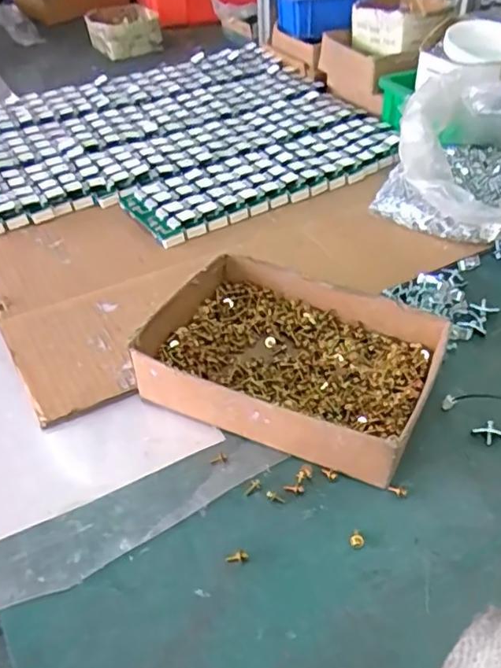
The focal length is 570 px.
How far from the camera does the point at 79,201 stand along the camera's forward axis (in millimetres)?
689

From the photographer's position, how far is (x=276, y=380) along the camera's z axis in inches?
17.61

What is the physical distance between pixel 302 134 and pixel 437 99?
0.201 metres

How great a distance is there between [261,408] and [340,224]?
0.341 metres

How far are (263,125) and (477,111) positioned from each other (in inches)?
11.65

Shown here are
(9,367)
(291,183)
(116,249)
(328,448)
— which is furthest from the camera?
(291,183)

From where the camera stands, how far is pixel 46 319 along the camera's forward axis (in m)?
0.536

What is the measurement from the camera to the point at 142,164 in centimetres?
73.7

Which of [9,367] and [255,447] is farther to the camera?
[9,367]

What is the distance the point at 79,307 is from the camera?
547mm

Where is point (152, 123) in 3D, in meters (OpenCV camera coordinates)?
(-0.134, -0.287, 0.844)

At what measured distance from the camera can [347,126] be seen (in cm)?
82.1

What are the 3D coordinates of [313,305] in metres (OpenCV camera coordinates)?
(0.055, -0.023, 0.502)

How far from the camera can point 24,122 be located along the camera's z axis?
83.8cm

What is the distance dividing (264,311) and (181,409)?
12.1 cm

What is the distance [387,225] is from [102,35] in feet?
2.788

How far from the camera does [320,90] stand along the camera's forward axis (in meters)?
0.934

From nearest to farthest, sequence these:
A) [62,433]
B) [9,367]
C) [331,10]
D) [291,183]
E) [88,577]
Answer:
[88,577] < [62,433] < [9,367] < [291,183] < [331,10]

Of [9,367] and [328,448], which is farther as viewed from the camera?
[9,367]

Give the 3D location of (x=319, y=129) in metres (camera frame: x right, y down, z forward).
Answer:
(0.096, -0.275, 0.817)

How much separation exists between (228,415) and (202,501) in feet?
0.214

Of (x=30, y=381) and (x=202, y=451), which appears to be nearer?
(x=202, y=451)

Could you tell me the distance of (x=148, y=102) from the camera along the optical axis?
0.898 m
